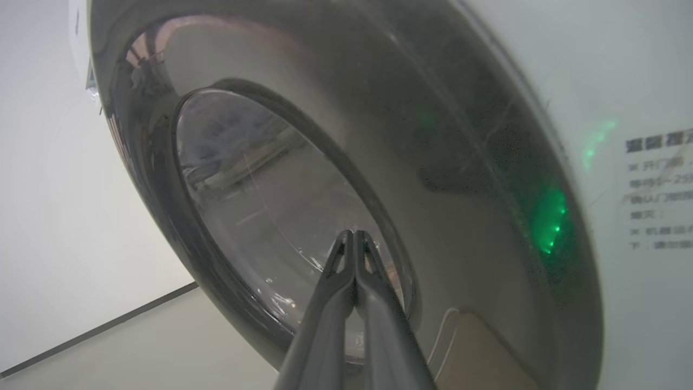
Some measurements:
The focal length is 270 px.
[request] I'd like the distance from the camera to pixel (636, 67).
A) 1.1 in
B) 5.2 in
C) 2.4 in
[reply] C
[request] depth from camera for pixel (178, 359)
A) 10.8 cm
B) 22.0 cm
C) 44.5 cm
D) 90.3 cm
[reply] D
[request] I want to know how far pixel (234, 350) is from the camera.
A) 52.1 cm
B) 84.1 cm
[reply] B
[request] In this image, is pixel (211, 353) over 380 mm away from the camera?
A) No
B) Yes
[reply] B
